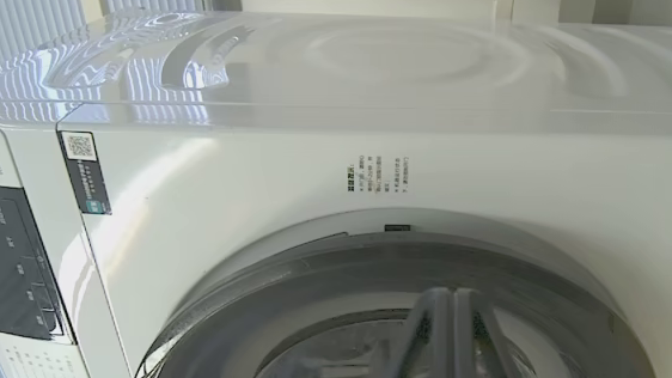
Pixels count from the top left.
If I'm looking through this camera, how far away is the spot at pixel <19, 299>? Roughly 19.9 inches
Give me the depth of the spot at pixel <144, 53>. Roughly 22.2 inches
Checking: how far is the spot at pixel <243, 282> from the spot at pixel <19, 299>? Roughly 8.1 inches
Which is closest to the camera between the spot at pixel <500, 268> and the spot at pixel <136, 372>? The spot at pixel <500, 268>
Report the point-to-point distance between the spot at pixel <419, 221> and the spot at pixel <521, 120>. Roughly 4.1 inches
